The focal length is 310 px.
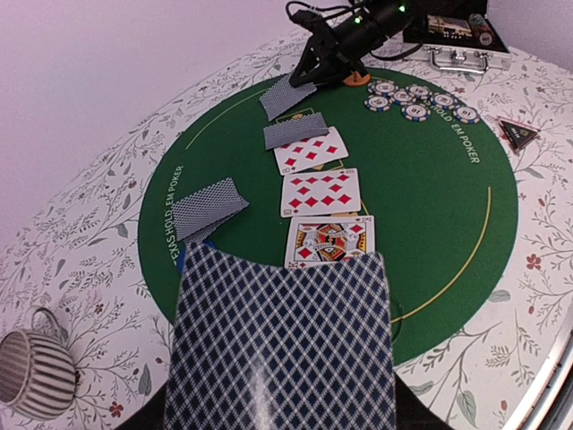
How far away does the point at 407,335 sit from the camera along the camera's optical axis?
22.0cm

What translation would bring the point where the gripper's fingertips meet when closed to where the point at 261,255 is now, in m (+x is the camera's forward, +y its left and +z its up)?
(0.208, 0.022, 0.007)

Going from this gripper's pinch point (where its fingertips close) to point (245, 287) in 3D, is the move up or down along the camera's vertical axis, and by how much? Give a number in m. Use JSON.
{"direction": "up", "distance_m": 0.032}

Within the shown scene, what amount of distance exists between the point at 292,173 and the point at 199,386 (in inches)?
12.19

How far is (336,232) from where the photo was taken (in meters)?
0.29

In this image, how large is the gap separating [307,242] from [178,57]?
0.47 metres

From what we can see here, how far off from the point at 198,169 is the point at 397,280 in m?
0.29

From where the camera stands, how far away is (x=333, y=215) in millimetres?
309

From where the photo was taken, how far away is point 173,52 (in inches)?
20.40

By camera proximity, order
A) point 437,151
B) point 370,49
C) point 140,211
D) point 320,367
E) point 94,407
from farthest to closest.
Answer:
point 140,211
point 370,49
point 437,151
point 94,407
point 320,367

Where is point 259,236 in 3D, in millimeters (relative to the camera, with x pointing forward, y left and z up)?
(316, 26, -26)

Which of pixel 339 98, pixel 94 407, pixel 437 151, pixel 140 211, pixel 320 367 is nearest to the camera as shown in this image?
pixel 320 367

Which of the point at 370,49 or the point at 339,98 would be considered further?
the point at 339,98

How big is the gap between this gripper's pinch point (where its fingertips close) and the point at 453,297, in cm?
19.9

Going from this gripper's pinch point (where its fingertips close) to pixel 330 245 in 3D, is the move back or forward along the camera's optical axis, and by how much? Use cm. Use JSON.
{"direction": "forward", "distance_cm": 19.1}

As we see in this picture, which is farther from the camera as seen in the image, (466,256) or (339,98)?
(339,98)

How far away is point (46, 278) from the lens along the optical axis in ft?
1.20

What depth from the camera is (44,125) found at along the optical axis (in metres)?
0.42

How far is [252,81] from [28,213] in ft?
1.72

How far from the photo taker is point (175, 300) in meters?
0.29

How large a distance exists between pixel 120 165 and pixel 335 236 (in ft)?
1.31

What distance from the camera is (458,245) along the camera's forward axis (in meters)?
0.25

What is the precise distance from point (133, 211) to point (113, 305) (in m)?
0.14

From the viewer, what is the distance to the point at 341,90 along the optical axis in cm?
44.5

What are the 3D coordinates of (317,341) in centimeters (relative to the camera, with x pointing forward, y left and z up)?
(6.9, -0.8, -3.2)

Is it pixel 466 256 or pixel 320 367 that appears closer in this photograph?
pixel 320 367

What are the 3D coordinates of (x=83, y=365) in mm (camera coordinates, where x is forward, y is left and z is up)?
(266, 229, -177)
